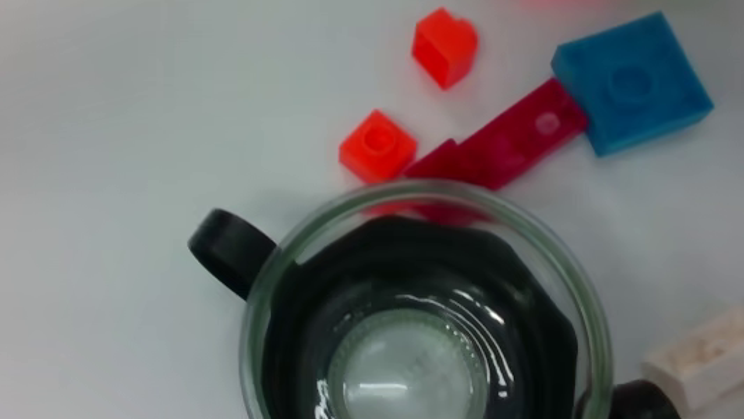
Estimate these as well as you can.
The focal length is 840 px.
How much is the width of the blue block seen at 628,74? In m, please. No need to be exact. Digits only. 0.03
